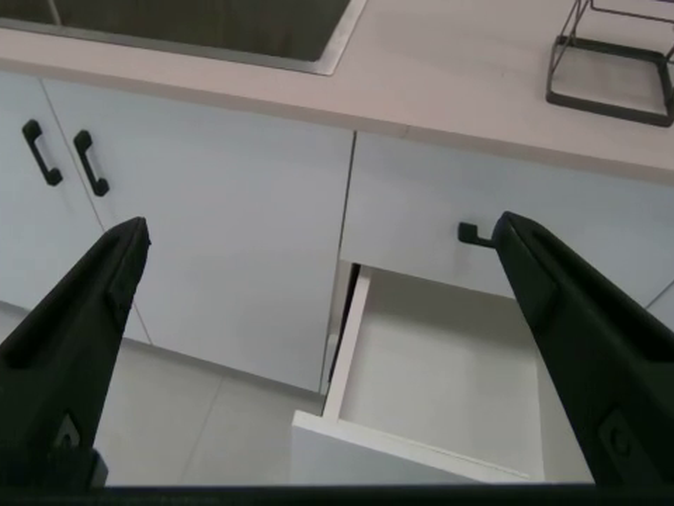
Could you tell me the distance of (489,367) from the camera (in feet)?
2.442

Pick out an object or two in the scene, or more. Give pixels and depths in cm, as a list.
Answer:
- white cupboard doors (195, 241): 66.5 cm

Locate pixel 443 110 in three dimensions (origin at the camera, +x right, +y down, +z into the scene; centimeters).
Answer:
(10.5, -14.3, 47.1)

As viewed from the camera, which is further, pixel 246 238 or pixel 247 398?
pixel 247 398

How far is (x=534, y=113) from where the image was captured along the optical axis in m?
0.479

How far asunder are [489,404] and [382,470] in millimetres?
265

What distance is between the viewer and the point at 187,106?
497mm

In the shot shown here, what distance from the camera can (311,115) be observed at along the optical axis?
1.516ft

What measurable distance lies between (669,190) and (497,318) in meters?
0.384

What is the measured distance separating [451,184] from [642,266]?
0.235 m

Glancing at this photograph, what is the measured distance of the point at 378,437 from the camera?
1.603 ft

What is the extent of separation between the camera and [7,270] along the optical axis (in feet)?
2.834

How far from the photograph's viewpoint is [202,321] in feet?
2.703

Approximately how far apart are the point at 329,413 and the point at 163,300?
423 millimetres

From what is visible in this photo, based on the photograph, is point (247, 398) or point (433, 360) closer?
point (433, 360)

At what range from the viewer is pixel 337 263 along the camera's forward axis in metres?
0.637

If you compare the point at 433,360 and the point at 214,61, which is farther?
the point at 433,360

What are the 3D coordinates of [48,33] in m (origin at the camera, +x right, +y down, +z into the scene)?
(-0.364, -0.279, 0.539)
